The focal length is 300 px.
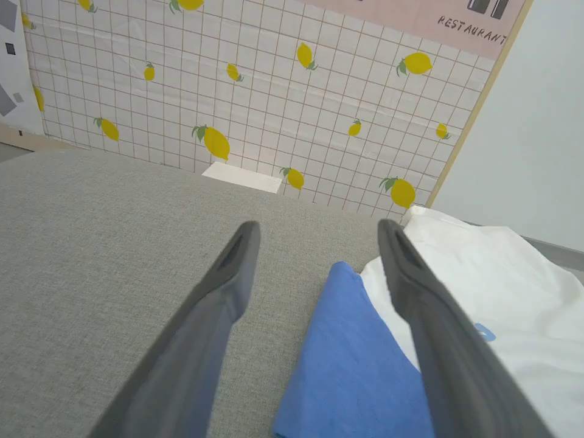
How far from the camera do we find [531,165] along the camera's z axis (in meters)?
0.982

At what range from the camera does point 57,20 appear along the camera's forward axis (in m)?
0.782

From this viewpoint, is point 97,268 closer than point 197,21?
Yes

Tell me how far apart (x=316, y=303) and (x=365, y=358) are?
0.054 m

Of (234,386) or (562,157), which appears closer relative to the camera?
(234,386)

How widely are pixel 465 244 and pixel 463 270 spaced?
0.051 m

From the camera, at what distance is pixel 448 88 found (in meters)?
0.735

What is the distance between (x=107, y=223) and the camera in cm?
29.3

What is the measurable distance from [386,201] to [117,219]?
0.790 m

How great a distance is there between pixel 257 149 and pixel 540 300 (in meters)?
0.765

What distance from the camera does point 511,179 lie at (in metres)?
1.018

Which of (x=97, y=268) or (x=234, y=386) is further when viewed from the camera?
(x=97, y=268)

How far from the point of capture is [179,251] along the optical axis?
27.7 cm

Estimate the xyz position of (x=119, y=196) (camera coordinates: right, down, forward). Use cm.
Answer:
(-19.1, -2.6, 33.6)

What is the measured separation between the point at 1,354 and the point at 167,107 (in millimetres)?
827

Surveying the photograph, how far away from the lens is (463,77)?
0.717 m

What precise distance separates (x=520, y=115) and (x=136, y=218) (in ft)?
3.717

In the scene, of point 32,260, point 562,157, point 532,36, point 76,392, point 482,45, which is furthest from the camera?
point 562,157

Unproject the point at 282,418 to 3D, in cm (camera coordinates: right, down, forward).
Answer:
(-0.5, 11.3, 17.0)

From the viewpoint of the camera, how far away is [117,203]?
0.324 metres

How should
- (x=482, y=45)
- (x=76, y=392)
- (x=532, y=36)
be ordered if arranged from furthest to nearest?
(x=532, y=36) → (x=482, y=45) → (x=76, y=392)

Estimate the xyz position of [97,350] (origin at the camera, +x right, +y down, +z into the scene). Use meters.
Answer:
(-0.123, 0.083, 0.192)

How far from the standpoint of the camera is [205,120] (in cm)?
87.6
